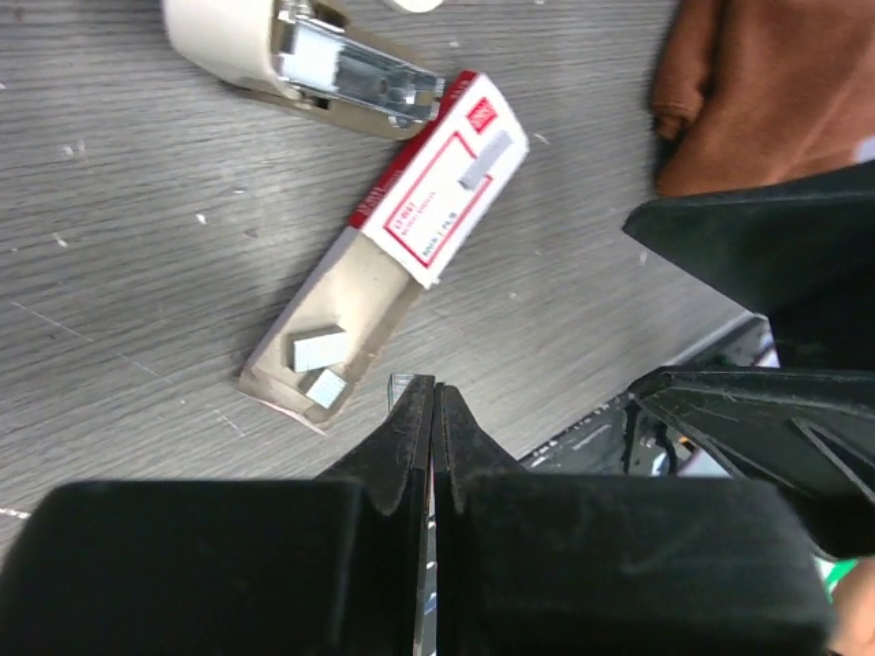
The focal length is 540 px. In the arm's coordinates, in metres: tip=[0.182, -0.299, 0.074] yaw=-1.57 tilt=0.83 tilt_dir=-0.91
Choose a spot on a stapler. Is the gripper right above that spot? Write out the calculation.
Stapler: pixel (295, 53)
Where the gripper would land: (327, 329)
Gap right in the picture ≈ -0.014 m
Gap up in the picture ≈ 0.085 m
Picture right, in the arm's axes = (cos(yaw), sin(yaw)) = (cos(-1.57), sin(-1.57)) = (0.001, -1.000)
Picture up, in the arm's axes = (-sin(yaw), cos(yaw)) = (1.000, 0.001)
Move = gap right × picture right + gap up × picture up = -0.014 × (0.001, -1.000) + 0.085 × (1.000, 0.001) = (0.085, 0.014) m
Target = tip + move = (0.182, -0.299) + (0.085, 0.014) = (0.267, -0.285) m
Distance to move = √(0.085² + 0.014²) = 0.086 m
Lined up (within 0.02 m)? 0.086 ≥ 0.02, so no
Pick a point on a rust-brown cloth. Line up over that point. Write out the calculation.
Rust-brown cloth: pixel (763, 89)
Where the gripper would land: (327, 329)
Gap right in the picture ≈ 0.221 m
Gap up in the picture ≈ 0.081 m
Picture right, in the arm's axes = (cos(yaw), sin(yaw)) = (cos(-1.57), sin(-1.57)) = (0.001, -1.000)
Picture up, in the arm's axes = (-sin(yaw), cos(yaw)) = (1.000, 0.001)
Move = gap right × picture right + gap up × picture up = 0.221 × (0.001, -1.000) + 0.081 × (1.000, 0.001) = (0.081, -0.221) m
Target = tip + move = (0.182, -0.299) + (0.081, -0.221) = (0.263, -0.520) m
Distance to move = √(0.081² + (-0.221)²) = 0.235 m
Lined up before the move (within 0.02 m)? 0.235 ≥ 0.02, so no
